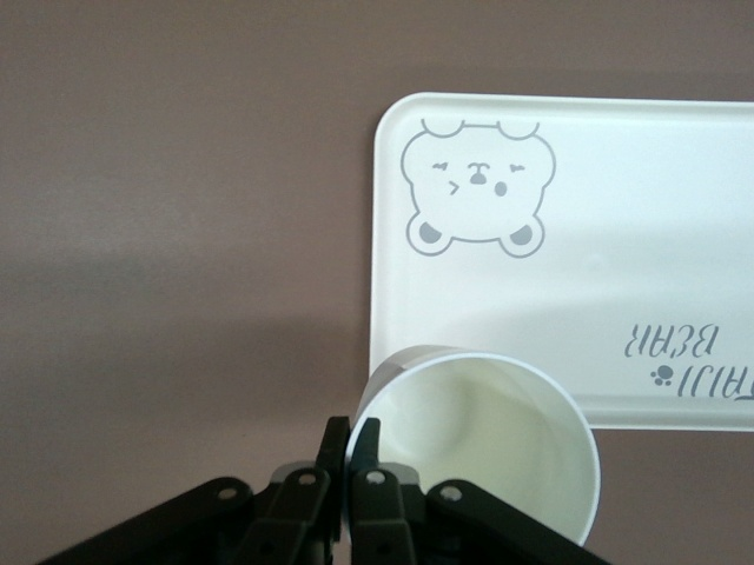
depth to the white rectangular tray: 12.3 in
